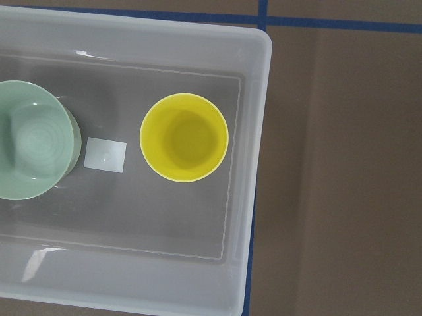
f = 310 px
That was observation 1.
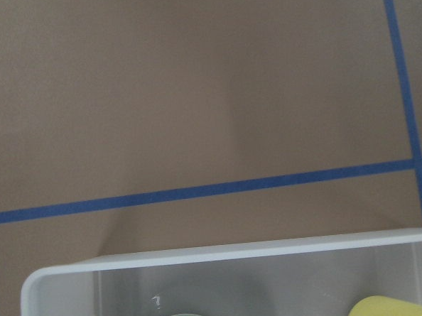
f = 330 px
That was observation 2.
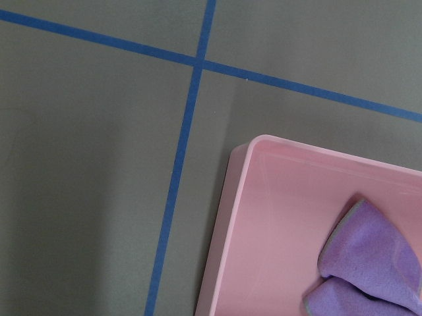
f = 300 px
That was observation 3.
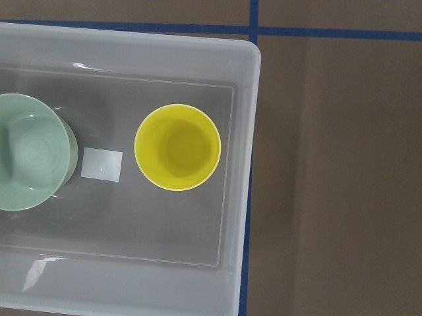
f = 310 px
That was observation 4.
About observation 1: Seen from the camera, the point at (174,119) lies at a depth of 33 centimetres.
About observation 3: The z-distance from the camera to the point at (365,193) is 37 centimetres.
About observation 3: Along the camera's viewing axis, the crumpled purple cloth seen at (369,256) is 34 centimetres out.
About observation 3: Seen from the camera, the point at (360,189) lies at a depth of 37 centimetres.
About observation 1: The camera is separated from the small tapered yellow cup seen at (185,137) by 34 centimetres.
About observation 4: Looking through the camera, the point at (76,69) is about 35 centimetres away.
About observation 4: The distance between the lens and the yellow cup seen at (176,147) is 35 centimetres.
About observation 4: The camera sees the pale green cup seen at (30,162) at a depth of 35 centimetres.
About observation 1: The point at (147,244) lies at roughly 35 centimetres from the camera.
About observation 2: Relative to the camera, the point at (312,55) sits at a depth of 36 centimetres.
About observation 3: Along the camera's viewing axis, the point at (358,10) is 36 centimetres out.
